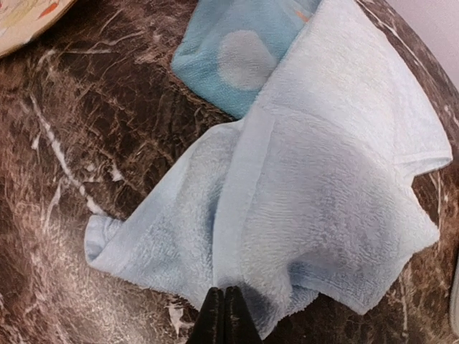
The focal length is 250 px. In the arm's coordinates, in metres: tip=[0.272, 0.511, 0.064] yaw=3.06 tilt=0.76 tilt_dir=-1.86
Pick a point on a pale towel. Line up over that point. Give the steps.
Pale towel: at (315, 179)
Where the gripper would land: (208, 281)
Gap right in the picture ≈ 0.039 m
Gap up in the picture ≈ 0.050 m
Picture right, in the arm's axes = (cos(yaw), sin(yaw)) = (cos(3.06), sin(3.06)) = (-0.997, 0.082)
Picture up, in the arm's axes = (-sin(yaw), cos(yaw)) = (-0.082, -0.997)
Move = gap right * picture right + gap up * picture up = 0.039 * (-0.997, 0.082) + 0.050 * (-0.082, -0.997) = (-0.043, -0.047) m
Goal = tip + move = (0.272, 0.511) + (-0.043, -0.047) = (0.229, 0.464) m
Length of the move = sqrt((-0.043)^2 + (-0.047)^2) = 0.064 m
Lined up before moving (within 0.02 m)? 0.064 >= 0.02, so no
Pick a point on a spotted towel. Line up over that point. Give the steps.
Spotted towel: at (243, 50)
Where the gripper would land: (208, 281)
Gap right in the picture ≈ 0.016 m
Gap up in the picture ≈ 0.145 m
Picture right, in the arm's axes = (cos(yaw), sin(yaw)) = (cos(3.06), sin(3.06)) = (-0.997, 0.082)
Picture up, in the arm's axes = (-sin(yaw), cos(yaw)) = (-0.082, -0.997)
Move = gap right * picture right + gap up * picture up = 0.016 * (-0.997, 0.082) + 0.145 * (-0.082, -0.997) = (-0.028, -0.143) m
Goal = tip + move = (0.272, 0.511) + (-0.028, -0.143) = (0.244, 0.368) m
Length of the move = sqrt((-0.028)^2 + (-0.143)^2) = 0.146 m
Lined up before moving (within 0.02 m)? 0.146 >= 0.02, so no
